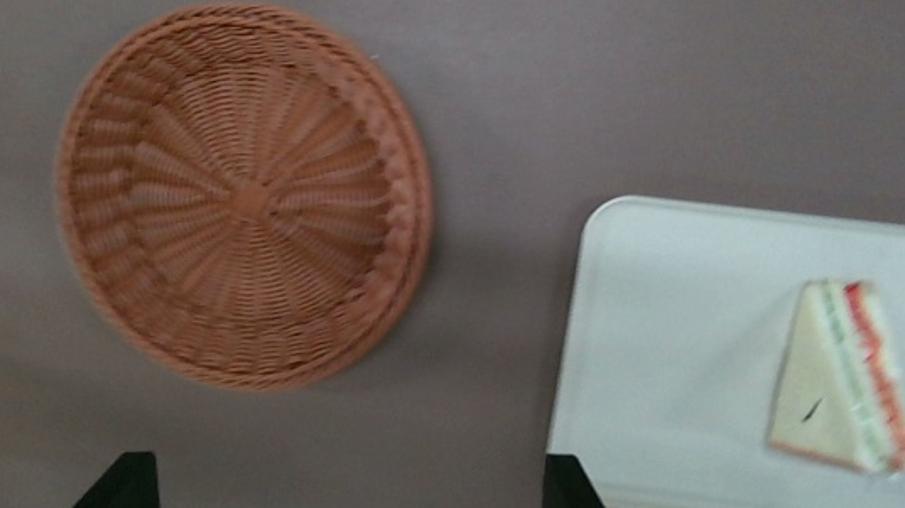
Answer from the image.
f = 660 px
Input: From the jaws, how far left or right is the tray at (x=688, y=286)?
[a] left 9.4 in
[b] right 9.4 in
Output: [b]
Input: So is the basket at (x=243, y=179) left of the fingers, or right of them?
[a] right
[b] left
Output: [b]
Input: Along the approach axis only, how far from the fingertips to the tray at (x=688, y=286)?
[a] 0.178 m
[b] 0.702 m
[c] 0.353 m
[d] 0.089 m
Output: [c]
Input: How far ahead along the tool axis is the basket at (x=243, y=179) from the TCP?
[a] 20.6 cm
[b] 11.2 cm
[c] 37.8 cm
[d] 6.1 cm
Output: [c]
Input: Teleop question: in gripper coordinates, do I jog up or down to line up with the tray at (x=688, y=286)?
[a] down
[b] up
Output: [a]
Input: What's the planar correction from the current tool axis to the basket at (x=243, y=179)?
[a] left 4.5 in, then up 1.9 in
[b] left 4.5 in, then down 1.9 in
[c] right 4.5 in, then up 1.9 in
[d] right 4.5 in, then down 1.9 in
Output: [a]
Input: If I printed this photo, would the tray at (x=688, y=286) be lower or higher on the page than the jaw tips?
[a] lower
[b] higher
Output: [b]
